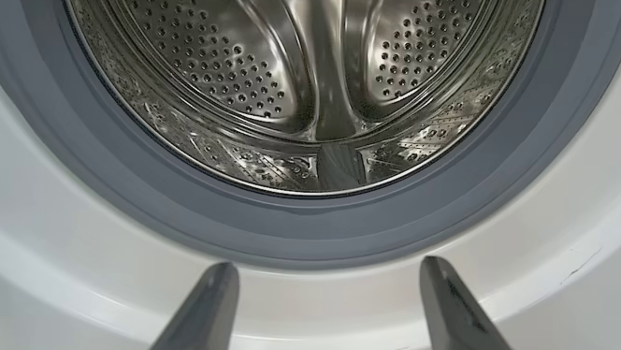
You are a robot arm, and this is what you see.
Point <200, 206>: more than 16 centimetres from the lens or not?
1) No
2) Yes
2) Yes
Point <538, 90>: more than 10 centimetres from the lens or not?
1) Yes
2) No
1) Yes
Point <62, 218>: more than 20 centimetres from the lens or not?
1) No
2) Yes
2) Yes
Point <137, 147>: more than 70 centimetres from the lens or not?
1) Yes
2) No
2) No
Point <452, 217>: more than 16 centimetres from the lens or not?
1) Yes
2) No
1) Yes
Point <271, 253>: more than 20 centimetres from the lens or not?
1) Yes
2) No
1) Yes
